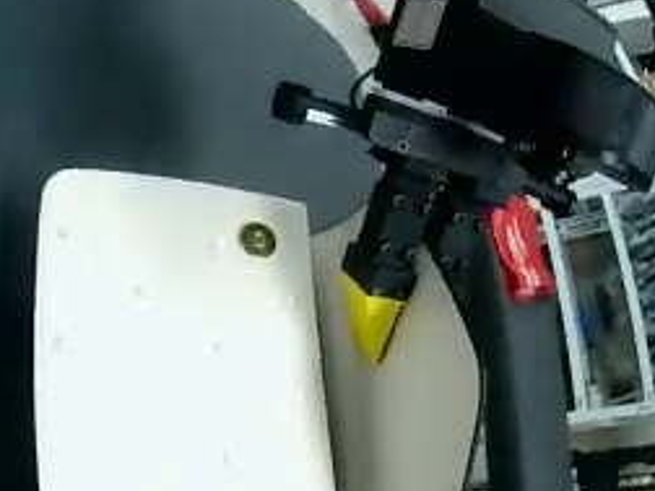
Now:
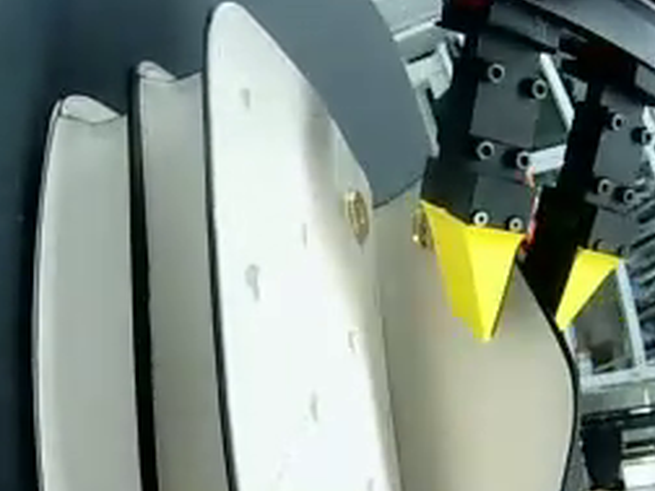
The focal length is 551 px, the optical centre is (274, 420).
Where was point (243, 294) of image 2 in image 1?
[71, 279]
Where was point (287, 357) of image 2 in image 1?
[101, 314]
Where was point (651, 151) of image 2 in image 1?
out of view
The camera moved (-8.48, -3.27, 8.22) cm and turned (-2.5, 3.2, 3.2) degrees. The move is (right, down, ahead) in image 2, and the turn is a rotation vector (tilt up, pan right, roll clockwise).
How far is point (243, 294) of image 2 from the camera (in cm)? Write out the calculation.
Same point in image 1: (71, 279)
Lens distortion: too large to triangulate
Depth by eye ≈ 10.5 cm
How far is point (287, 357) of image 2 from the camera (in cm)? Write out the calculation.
Same point in image 1: (101, 314)
Lens distortion: too large to triangulate
Depth by eye ≈ 11.8 cm
